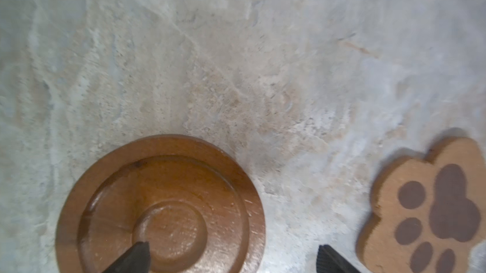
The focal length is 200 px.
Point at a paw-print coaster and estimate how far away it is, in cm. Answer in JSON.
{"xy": [434, 198], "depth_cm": 14.2}
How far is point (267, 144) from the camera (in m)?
0.122
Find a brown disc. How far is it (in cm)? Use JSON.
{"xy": [166, 192], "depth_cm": 10.5}
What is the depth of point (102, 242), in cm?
10.2
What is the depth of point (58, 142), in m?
0.100
